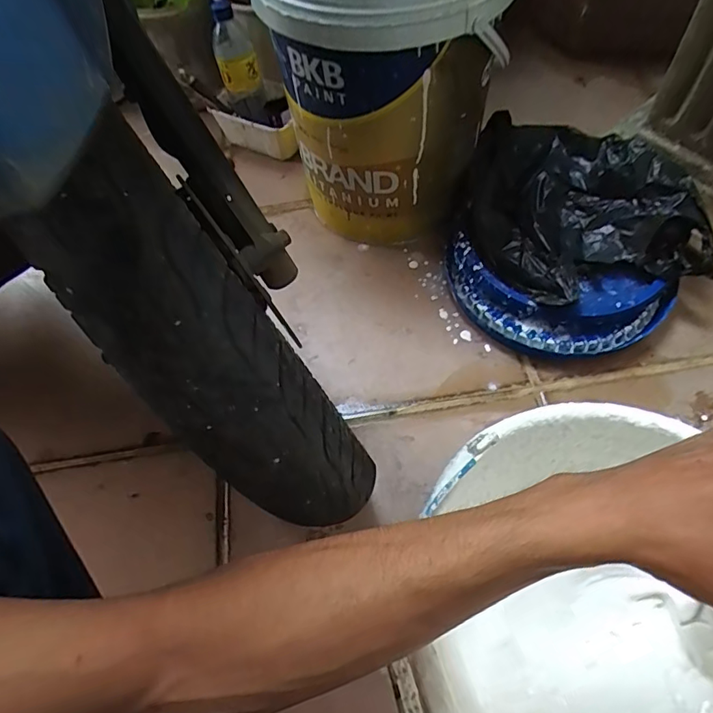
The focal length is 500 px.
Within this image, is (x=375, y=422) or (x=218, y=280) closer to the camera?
(x=218, y=280)

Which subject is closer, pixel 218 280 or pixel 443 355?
pixel 218 280

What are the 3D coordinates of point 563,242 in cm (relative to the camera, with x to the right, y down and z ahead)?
(27.8, -15.3, 67.0)

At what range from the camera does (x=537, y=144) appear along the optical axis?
0.745 metres

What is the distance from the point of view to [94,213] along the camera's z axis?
0.774 feet

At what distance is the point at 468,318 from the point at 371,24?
37.5 centimetres

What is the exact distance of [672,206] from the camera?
2.120 ft

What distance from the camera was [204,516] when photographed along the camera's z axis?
599 millimetres

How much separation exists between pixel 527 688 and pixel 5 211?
1.521 ft

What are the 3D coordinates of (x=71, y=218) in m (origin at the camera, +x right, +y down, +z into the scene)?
(-0.133, -0.065, 0.236)

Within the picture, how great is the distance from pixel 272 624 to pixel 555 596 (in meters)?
0.309

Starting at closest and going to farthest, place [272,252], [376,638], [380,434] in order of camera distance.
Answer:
[376,638] → [272,252] → [380,434]

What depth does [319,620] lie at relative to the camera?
24.8 cm

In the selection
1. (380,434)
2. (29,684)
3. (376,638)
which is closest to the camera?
(29,684)

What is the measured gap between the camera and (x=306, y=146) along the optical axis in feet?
2.306

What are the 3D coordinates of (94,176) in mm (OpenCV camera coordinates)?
(-116, -79, 223)

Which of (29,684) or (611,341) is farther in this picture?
(611,341)

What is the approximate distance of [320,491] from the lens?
0.317 meters

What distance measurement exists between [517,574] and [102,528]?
516 mm

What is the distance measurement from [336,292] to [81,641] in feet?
1.869

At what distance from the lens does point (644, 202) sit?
663mm

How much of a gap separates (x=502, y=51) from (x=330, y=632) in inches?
25.03

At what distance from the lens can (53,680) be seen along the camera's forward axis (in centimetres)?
21.6
